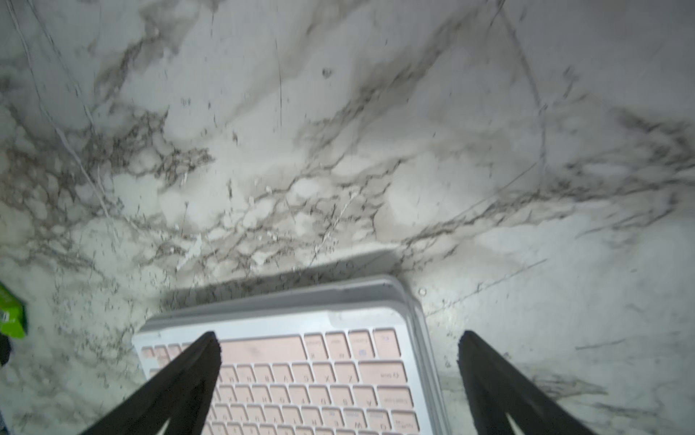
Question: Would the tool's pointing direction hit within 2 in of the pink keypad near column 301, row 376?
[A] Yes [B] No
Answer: B

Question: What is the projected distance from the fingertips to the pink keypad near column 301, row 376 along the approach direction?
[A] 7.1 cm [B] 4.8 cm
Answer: B

